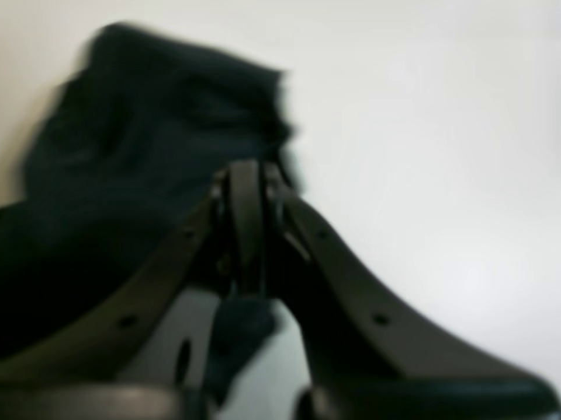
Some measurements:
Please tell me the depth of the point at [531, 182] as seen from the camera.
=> approximately 25 centimetres
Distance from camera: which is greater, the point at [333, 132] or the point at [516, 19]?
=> the point at [516, 19]
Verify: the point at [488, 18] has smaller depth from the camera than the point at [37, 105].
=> nope
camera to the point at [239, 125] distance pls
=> approximately 23 centimetres
